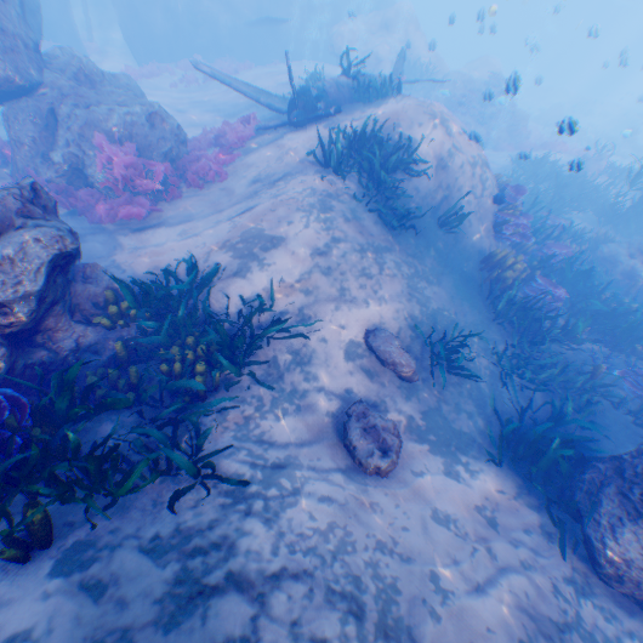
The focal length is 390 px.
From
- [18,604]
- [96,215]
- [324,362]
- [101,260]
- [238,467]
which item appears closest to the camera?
[18,604]

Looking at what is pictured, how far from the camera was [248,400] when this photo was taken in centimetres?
652

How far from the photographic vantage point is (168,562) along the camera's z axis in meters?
3.80

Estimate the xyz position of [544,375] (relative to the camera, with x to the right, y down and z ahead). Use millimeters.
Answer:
(4880, 1203, 8782)

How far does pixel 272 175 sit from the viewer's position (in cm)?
1059

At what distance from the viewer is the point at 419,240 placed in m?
10.6

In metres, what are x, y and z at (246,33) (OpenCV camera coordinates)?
(-5.44, -20.67, 28.48)

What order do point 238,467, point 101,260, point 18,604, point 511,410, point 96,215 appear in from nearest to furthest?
point 18,604 < point 238,467 < point 511,410 < point 101,260 < point 96,215

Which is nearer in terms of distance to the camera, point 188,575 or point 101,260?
point 188,575

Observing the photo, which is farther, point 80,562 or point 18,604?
point 80,562

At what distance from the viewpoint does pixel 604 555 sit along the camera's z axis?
5.56 m

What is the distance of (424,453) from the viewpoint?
269 inches

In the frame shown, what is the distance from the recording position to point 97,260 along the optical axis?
8977 millimetres

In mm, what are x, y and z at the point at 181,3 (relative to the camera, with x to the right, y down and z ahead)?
(-9174, -20665, 25606)

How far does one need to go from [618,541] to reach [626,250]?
41.3 feet

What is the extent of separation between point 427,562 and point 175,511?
317cm

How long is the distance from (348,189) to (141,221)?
218 inches

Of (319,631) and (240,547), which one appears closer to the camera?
(319,631)

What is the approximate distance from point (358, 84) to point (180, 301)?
1055 cm

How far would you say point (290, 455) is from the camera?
19.2ft

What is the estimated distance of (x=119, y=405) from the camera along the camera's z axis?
4636mm

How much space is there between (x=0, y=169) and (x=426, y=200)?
12.7 m

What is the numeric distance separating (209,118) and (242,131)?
7048 millimetres
